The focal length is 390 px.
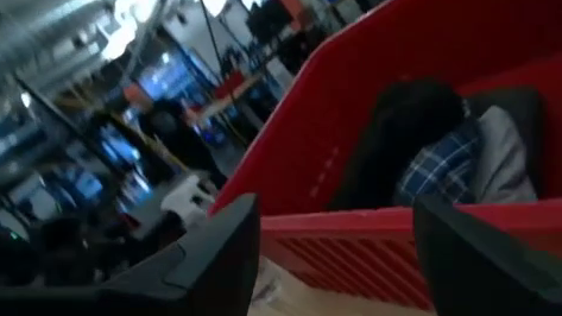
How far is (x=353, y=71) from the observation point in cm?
75.9

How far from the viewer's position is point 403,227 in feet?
0.849

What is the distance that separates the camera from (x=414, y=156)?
1.317ft

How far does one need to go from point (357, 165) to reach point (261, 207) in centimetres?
24.8

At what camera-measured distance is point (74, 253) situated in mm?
597

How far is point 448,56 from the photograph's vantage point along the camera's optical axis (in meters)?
0.625

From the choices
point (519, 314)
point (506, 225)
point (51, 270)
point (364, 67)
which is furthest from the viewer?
point (364, 67)

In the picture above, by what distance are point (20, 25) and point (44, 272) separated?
382.9cm

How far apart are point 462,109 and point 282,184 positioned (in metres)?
0.356

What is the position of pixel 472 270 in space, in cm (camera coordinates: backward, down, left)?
(-7.4, 2.2, -3.7)

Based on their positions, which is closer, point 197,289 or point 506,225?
point 197,289

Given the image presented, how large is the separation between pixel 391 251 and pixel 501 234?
25.2cm

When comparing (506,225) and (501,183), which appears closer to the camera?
(506,225)

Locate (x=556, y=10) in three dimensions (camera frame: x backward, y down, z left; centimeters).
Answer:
(-48.2, -19.7, -36.8)

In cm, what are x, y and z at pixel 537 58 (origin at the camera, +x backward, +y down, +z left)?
(-54.0, -14.7, -38.1)

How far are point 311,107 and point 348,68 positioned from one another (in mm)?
116

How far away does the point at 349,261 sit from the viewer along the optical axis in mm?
409

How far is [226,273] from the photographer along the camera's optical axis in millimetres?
76

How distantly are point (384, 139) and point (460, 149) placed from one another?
0.079 meters

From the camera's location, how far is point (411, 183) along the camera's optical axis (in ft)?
1.272

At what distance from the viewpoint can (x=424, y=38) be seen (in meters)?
0.626

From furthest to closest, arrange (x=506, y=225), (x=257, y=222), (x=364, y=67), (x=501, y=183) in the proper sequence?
(x=364, y=67) → (x=501, y=183) → (x=506, y=225) → (x=257, y=222)

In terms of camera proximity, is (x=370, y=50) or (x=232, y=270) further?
(x=370, y=50)
